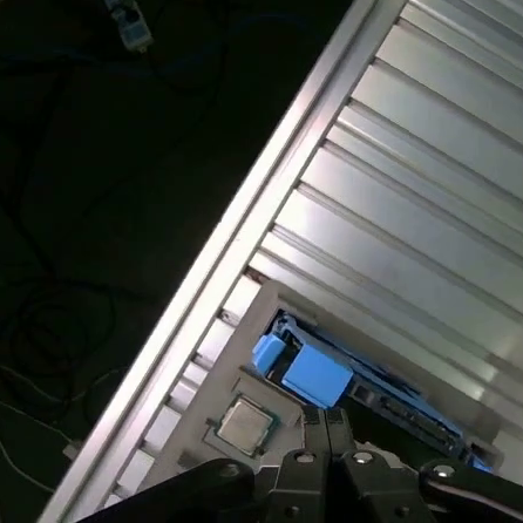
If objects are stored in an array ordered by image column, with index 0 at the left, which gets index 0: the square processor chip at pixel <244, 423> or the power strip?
The power strip.
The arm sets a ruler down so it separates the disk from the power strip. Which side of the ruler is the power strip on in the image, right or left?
Left.
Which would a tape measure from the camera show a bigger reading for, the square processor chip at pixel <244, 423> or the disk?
The square processor chip.
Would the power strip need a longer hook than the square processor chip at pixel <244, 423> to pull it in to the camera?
Yes.
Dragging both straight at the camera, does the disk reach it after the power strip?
No.
